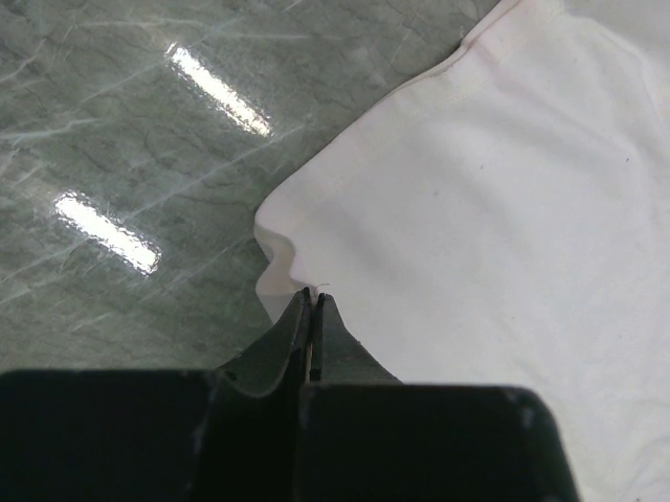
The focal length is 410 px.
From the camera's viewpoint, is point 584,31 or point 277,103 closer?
point 277,103

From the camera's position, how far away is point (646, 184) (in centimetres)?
27.1

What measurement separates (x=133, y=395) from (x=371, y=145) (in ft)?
0.644

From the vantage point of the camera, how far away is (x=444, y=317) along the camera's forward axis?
25.3 centimetres

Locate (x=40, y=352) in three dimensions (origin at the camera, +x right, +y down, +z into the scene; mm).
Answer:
(-139, 47, 192)

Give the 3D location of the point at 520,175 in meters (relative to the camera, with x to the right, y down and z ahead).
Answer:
(0.111, -0.047, 0.241)

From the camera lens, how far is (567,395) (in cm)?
30.1

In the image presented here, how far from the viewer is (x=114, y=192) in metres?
0.184

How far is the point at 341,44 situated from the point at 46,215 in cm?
15.6

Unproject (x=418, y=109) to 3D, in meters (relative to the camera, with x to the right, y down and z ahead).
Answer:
(0.044, -0.076, 0.214)

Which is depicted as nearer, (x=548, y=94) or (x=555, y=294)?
(x=548, y=94)

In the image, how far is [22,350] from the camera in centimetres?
19.0

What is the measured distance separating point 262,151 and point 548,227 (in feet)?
0.601

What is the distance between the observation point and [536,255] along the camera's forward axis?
26.1 cm

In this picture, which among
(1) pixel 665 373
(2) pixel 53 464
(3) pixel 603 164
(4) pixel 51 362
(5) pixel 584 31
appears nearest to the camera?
(2) pixel 53 464

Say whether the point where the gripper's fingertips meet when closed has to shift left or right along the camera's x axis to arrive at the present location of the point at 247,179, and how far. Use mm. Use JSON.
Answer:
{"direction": "left", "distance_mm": 36}

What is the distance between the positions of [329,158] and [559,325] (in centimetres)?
20.1

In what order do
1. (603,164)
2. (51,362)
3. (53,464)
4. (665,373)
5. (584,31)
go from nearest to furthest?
(53,464)
(51,362)
(584,31)
(603,164)
(665,373)

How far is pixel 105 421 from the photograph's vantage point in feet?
0.103

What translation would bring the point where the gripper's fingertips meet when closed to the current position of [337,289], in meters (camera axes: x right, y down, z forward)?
(0.008, 0.002, 0.079)

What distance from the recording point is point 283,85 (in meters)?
0.193

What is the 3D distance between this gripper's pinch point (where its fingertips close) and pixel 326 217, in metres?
0.076

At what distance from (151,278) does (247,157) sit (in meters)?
0.075

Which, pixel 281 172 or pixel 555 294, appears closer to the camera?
pixel 281 172

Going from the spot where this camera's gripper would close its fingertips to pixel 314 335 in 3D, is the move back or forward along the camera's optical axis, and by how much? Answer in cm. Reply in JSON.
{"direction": "back", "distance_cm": 4.2}

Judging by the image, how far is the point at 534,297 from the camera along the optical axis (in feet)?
0.883

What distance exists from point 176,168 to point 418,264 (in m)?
0.139
